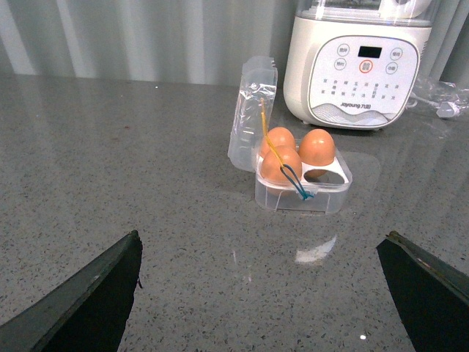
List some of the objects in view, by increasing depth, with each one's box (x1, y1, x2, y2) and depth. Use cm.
1. clear plastic egg container: [255, 148, 352, 214]; 29.0 cm
2. brown egg: [260, 146, 302, 184]; 29.4 cm
3. brown egg: [298, 129, 335, 166]; 32.8 cm
4. brown egg: [259, 127, 296, 158]; 33.2 cm
5. white kitchen appliance: [284, 0, 439, 129]; 42.1 cm
6. clear plastic bag: [407, 75, 469, 119]; 63.1 cm

